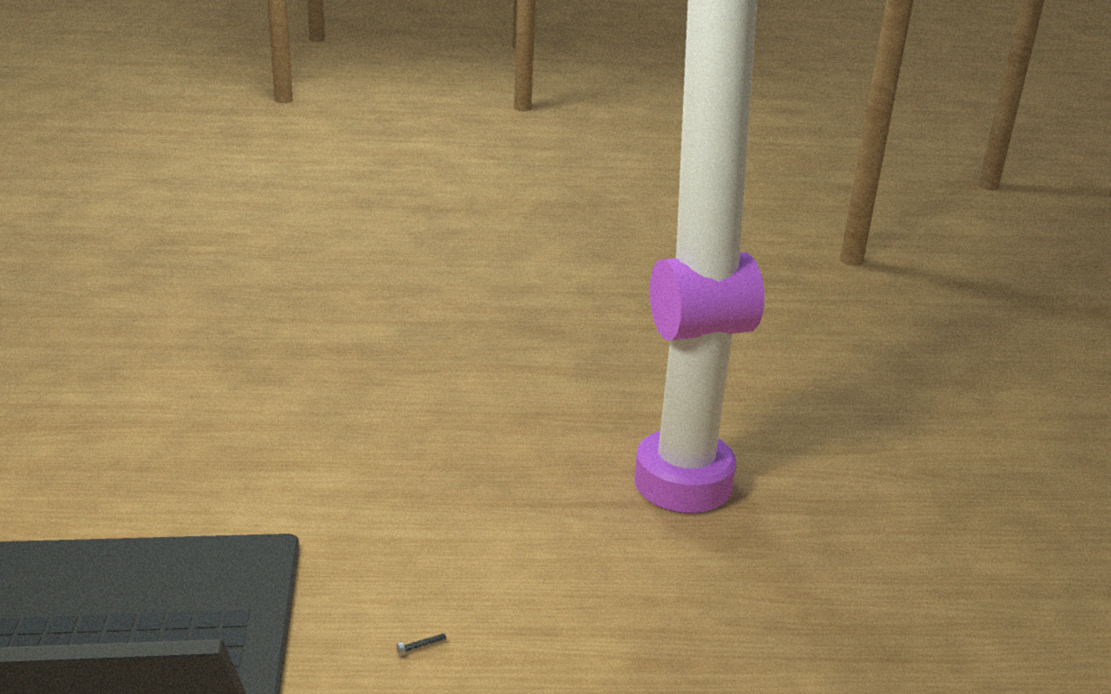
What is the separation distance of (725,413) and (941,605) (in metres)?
0.288

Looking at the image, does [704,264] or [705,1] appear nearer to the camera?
[705,1]

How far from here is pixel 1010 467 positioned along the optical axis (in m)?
1.028

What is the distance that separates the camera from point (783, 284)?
1338 mm

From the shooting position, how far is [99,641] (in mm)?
772

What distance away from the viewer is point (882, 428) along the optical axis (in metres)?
1.075

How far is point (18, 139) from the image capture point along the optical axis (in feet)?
5.383

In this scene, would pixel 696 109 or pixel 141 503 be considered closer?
pixel 696 109

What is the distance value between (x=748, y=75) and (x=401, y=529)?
43.0cm

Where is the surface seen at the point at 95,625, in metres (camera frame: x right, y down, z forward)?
(-0.309, 0.187, 0.784)

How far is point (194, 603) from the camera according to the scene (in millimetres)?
809

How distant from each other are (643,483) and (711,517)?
2.40 inches

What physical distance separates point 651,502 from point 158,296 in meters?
0.603

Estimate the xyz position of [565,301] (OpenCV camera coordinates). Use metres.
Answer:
(0.011, -0.050, 1.273)

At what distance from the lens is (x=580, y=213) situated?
1.496 m

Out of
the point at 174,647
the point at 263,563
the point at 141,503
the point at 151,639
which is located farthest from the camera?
the point at 141,503

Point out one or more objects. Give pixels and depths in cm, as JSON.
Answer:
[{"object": "bolt", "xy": [418, 644], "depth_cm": 79.2}]

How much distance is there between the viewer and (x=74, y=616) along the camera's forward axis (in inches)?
31.12
